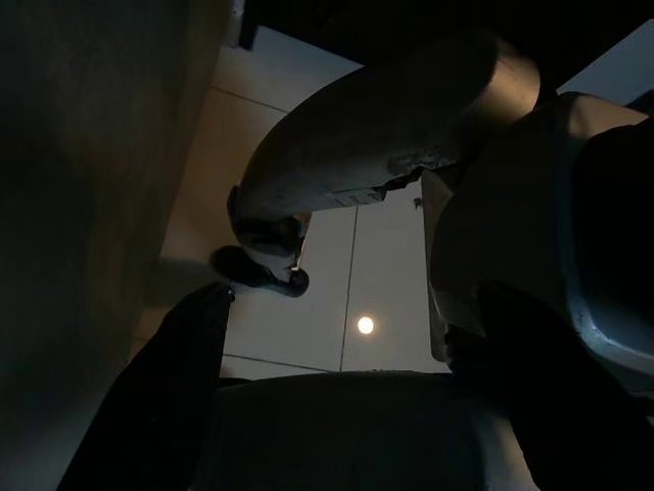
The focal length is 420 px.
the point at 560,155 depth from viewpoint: 16.1cm.
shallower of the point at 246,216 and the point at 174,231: The point at 246,216.
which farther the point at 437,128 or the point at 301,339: The point at 301,339.
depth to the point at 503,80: 22.0cm.
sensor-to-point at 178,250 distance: 71.6cm.
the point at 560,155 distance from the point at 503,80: 7.9cm.
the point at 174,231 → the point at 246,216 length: 31.3cm.
